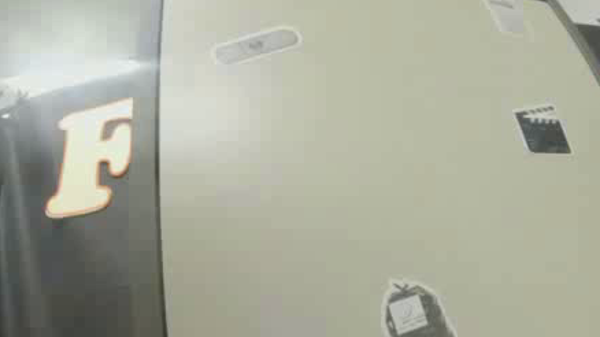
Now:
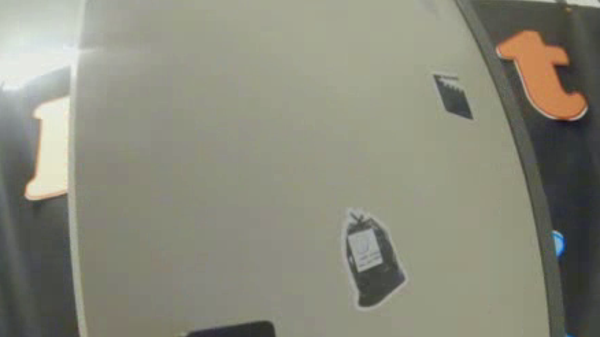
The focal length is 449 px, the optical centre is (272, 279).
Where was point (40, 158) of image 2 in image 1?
[63, 172]
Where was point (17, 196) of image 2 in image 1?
[37, 212]
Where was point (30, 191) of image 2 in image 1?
[52, 207]
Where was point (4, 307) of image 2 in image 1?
[16, 327]
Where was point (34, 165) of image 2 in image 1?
[57, 179]
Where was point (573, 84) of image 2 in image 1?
out of view
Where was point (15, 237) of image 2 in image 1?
[33, 256]
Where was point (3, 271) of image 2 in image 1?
[17, 289]
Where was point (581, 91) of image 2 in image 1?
out of view
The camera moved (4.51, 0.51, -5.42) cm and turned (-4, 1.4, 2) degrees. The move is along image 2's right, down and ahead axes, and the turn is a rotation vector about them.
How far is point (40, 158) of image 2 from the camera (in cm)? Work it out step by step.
In image 1: (63, 172)
Lens distortion: too large to triangulate
Estimated depth ≈ 88.8 cm
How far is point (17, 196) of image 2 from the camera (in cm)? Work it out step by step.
In image 1: (37, 212)
Lens distortion: too large to triangulate
Estimated depth ≈ 87.5 cm
